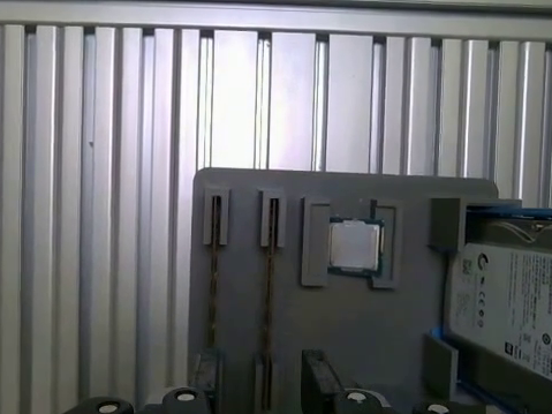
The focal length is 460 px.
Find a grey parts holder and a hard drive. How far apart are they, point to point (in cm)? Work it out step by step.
Grey parts holder: at (370, 323), depth ~ 30.8 cm
Hard drive: at (519, 320), depth ~ 23.2 cm
Gap across the image ~ 5.6 cm
Depth gap = 30.8 - 23.2 = 7.6 cm
Straight-line distance = sqrt(gap across the image**2 + depth gap**2) = sqrt(5.6**2 + 7.6**2) = 9.4 cm
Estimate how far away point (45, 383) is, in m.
0.315
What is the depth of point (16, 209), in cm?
31.0
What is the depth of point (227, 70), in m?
0.309
